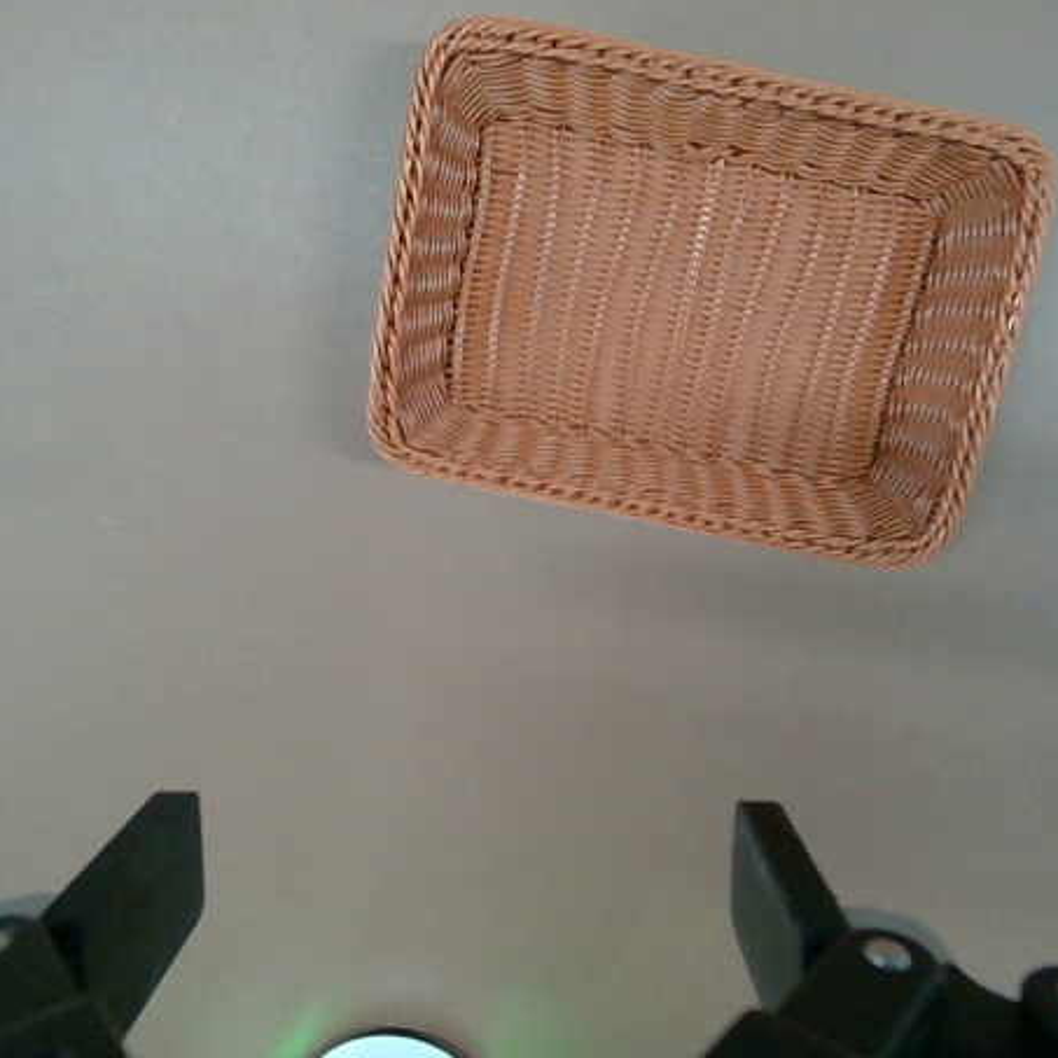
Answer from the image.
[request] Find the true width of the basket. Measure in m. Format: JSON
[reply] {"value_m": 0.244}
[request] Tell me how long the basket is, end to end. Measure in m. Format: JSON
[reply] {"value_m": 0.342}
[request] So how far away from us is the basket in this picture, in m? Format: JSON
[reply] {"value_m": 0.549}
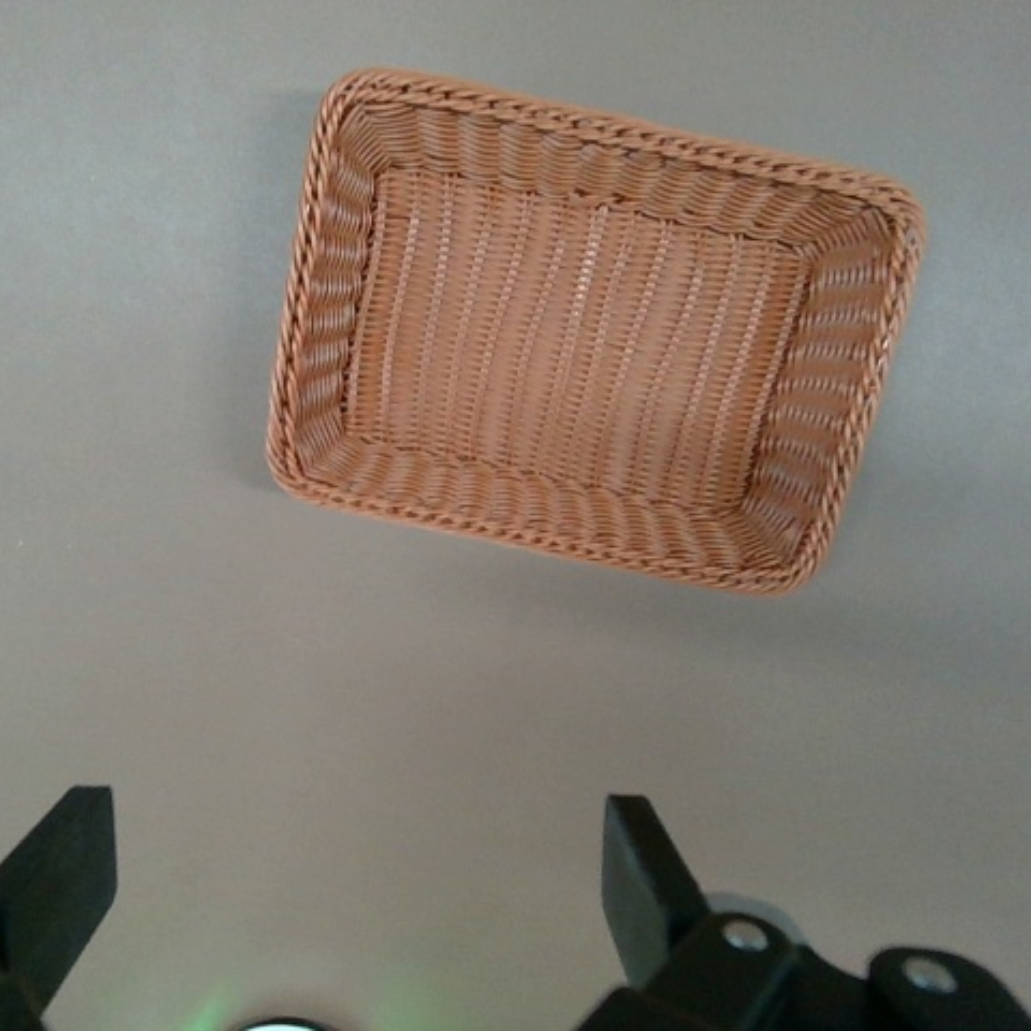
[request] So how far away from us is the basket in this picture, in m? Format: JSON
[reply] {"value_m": 0.532}
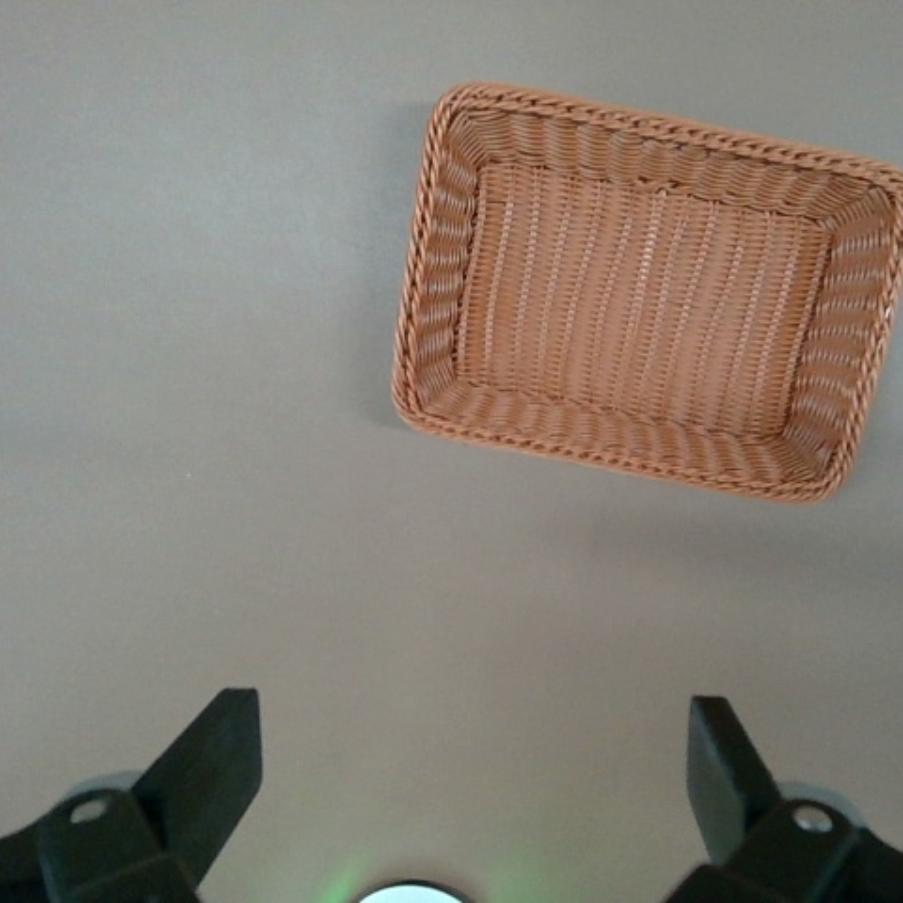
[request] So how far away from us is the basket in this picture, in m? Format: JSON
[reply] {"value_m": 0.572}
